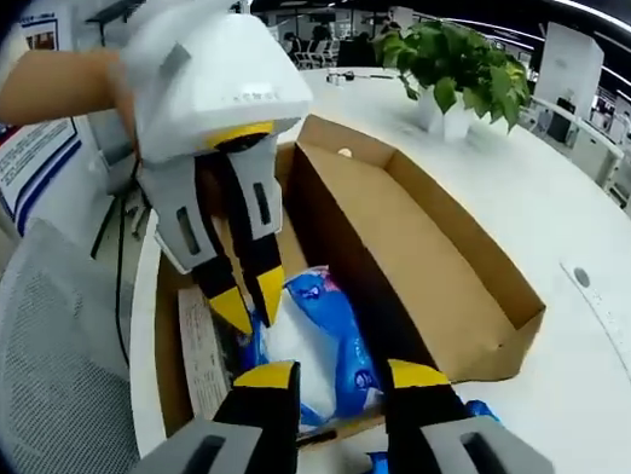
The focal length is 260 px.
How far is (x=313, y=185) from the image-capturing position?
0.838ft

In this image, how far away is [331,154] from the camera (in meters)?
0.315

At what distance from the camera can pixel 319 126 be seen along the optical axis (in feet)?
0.982

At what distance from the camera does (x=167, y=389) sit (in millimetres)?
115

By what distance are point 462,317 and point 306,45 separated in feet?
18.699

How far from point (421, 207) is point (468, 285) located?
13.4 cm

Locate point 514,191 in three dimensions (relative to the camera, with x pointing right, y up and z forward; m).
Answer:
(0.370, 0.093, 0.367)

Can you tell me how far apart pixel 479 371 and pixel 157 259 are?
36.4 cm

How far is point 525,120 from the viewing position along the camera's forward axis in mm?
1726

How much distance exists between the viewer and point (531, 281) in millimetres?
232

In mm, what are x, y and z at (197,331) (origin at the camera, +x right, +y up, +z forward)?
(-85, -66, 159)

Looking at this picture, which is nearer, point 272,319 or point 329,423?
point 329,423

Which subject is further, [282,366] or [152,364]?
[152,364]

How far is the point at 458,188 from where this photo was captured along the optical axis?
372mm

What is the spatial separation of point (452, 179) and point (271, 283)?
0.372 meters

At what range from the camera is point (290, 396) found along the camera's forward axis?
0.077m

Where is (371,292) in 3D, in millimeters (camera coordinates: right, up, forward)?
(39, -38, 171)

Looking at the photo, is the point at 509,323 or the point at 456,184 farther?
the point at 456,184

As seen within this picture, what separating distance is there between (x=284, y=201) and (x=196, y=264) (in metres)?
0.223

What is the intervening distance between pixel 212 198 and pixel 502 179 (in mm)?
508

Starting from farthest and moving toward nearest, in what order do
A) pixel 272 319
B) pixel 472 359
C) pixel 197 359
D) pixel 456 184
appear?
pixel 456 184 → pixel 272 319 → pixel 197 359 → pixel 472 359

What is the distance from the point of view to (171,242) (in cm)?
12.3

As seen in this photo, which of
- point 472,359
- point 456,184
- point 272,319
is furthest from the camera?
point 456,184
